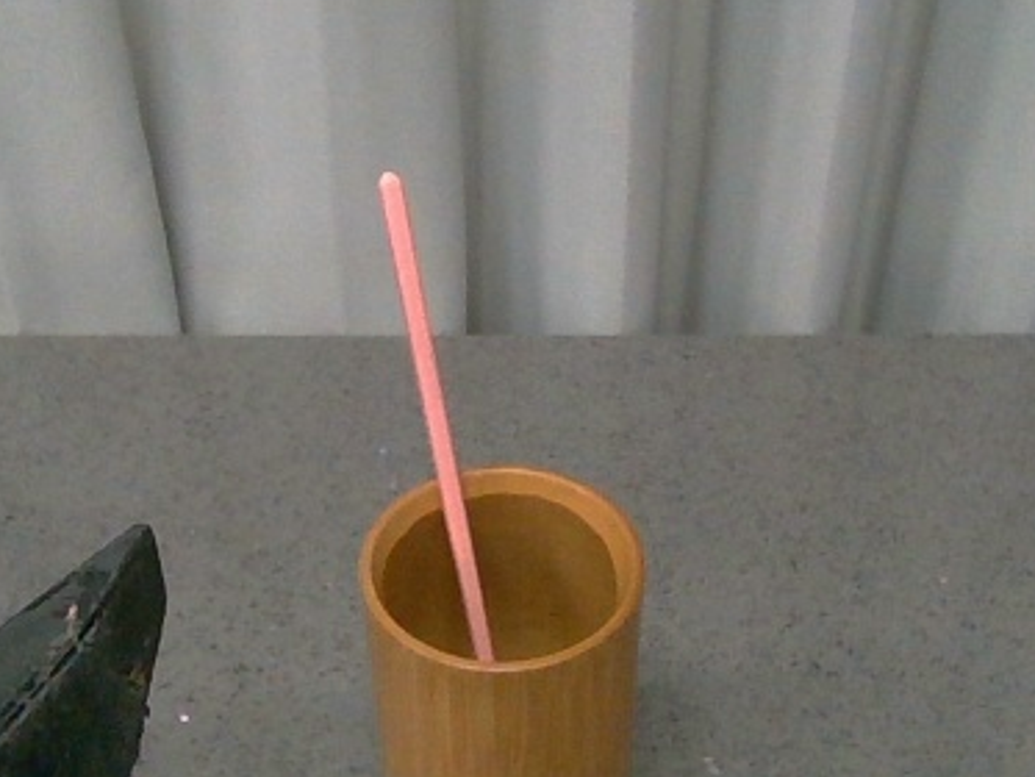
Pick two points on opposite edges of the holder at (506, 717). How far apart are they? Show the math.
Actual size: about 7.0 cm
Edge pixels: (378, 706), (631, 706)
Apparent size = 631 - 378 = 253 px
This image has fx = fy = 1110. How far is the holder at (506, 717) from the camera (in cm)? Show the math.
Depth = focal length * actual size / apparent size = 1110 * 7.0 / 253 = 30.7 cm
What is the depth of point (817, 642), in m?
0.451
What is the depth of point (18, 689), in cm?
7.6
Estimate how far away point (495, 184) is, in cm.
64.8
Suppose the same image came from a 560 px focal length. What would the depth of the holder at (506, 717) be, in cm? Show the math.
Depth = focal length * actual size / apparent size = 560 * 7.0 / 253 = 15.5 cm
